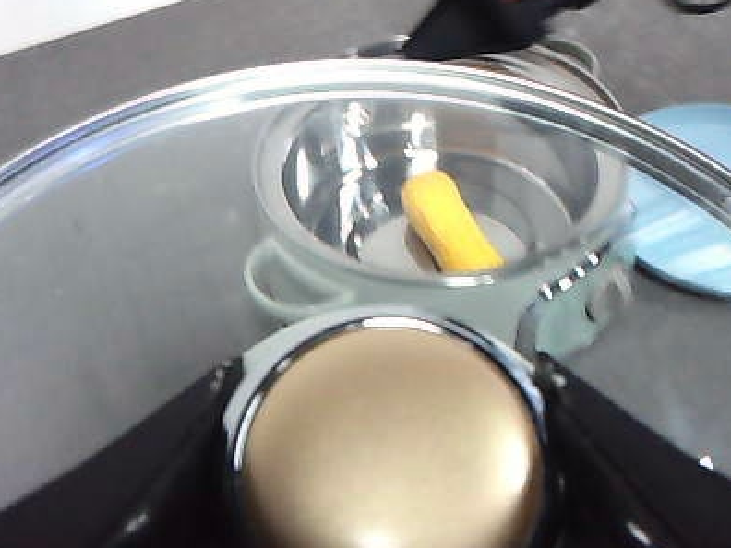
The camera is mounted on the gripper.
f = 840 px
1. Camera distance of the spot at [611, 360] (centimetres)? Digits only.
54.7
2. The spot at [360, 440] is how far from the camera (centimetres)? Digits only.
10.1
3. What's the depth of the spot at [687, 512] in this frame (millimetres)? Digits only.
85
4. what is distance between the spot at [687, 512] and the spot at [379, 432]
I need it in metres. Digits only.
0.035
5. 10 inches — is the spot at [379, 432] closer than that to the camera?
yes
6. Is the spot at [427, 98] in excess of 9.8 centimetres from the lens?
yes
